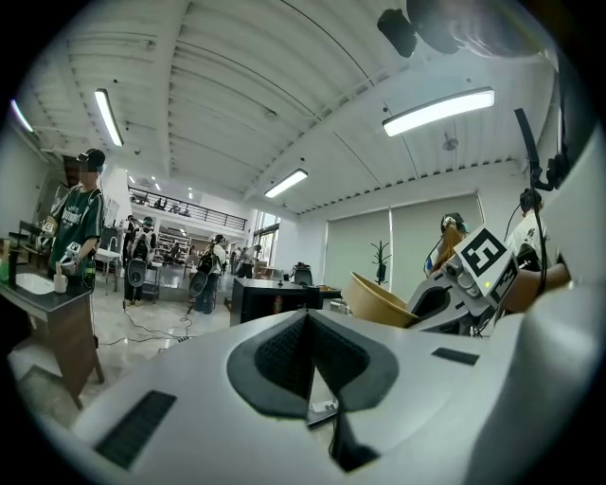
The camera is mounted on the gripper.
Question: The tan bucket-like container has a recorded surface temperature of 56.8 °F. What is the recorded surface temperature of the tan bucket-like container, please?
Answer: 56.8 °F

Question: Range to the spot at pixel (349, 194) in meters?
Answer: approximately 2.97 m

Question: Do you think the container near (379, 301) or the spot at pixel (316, 239) is closer to the camera?
Answer: the container near (379, 301)

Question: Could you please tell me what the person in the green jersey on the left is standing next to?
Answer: A desk or counter

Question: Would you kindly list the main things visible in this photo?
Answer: The view shows gripper jaws, a tan bucket-like container, a black-and-white square marker, several people, desks, cables on the floor and ceiling lights.

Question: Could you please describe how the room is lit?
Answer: Bright tube-style ceiling lights

